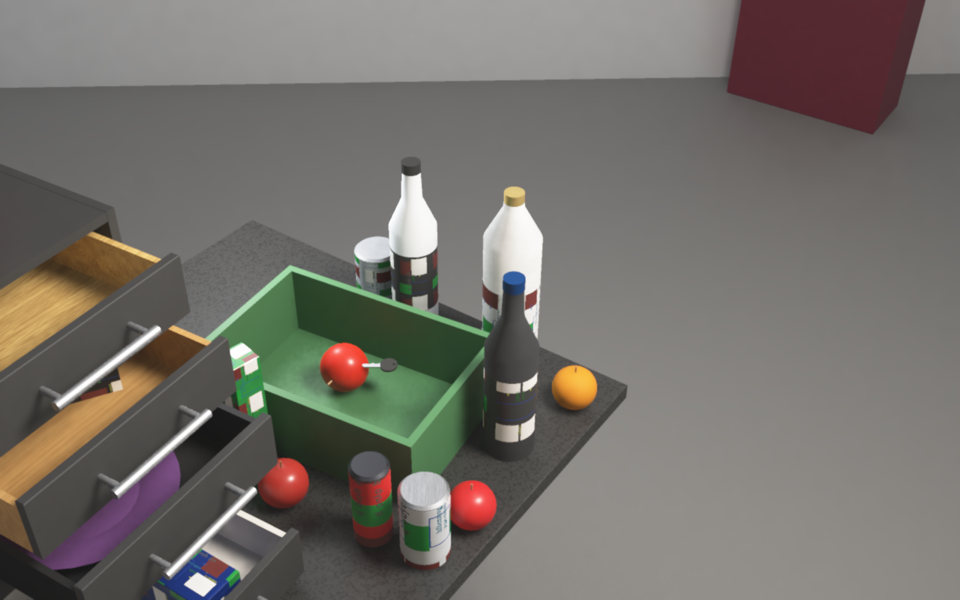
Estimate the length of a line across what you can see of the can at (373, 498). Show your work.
Physical span: about 5.0 cm
Edges: (351, 501), (391, 497)
Span in pixels = sqrt((391 - 351)^2 + (501 - 497)^2) = 40 px
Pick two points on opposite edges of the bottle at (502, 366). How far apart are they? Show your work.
Physical span: about 7.3 cm
Edges: (483, 366), (537, 367)
Span in pixels = sqrt((537 - 483)^2 + (367 - 366)^2) = 54 px
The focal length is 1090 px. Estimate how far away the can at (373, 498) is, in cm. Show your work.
Distance from the camera = focal length * physical span / span in pixels = 1090 * 5.0 / 40 = 136.2 cm
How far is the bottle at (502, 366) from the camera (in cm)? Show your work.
Distance from the camera = focal length * physical span / span in pixels = 1090 * 7.3 / 54 = 147.4 cm
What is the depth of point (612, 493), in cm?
265.2
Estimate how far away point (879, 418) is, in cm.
287.1
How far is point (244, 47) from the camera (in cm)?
429.7
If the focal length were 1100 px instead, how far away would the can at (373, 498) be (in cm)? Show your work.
Distance from the camera = focal length * physical span / span in pixels = 1100 * 5.0 / 40 = 137.5 cm
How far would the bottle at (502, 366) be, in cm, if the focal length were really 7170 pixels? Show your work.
Distance from the camera = focal length * physical span / span in pixels = 7170 * 7.3 / 54 = 969.3 cm
